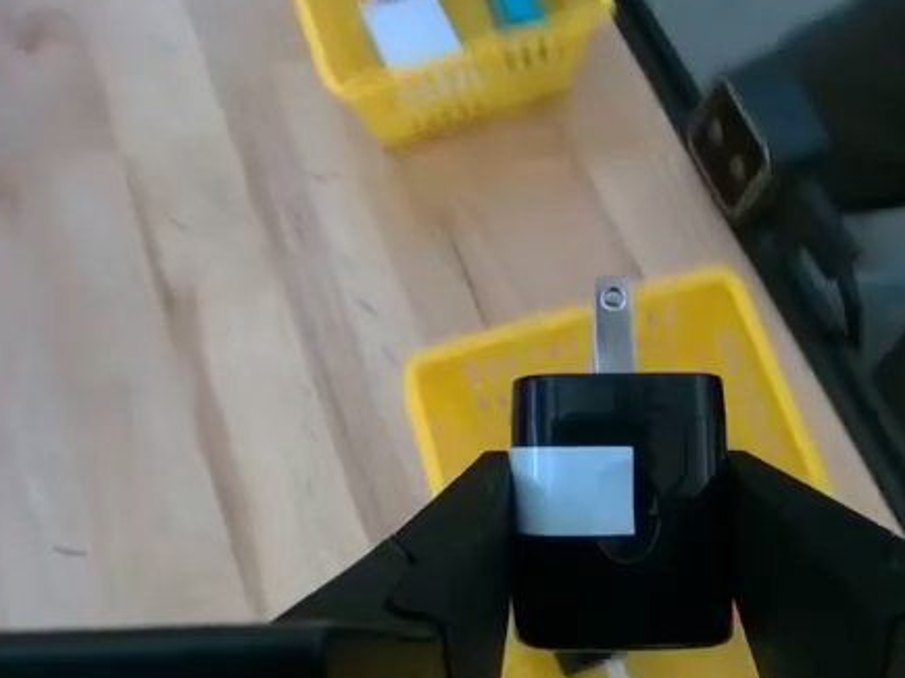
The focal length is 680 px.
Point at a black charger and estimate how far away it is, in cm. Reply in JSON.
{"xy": [620, 541], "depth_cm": 9.5}
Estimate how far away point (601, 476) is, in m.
0.10
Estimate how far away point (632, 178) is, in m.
0.30
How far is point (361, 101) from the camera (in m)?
0.25
